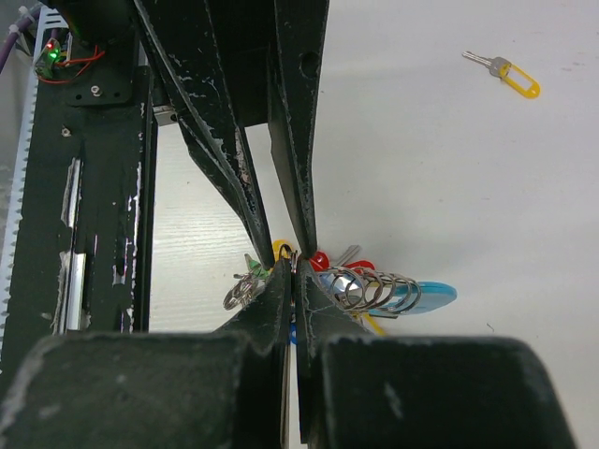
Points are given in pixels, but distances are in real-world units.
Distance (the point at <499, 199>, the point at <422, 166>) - 3.2 inches
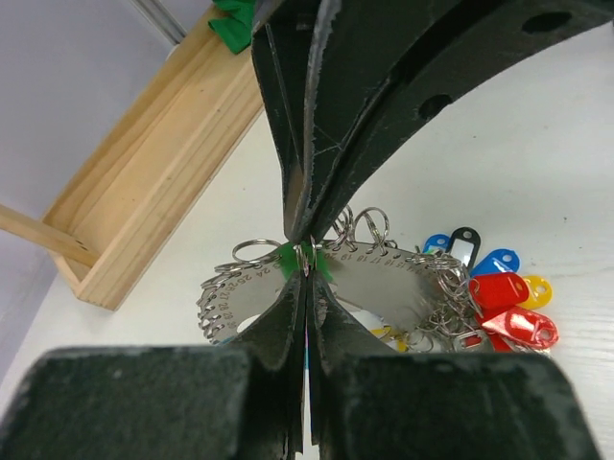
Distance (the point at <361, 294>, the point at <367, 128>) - 4.5 inches
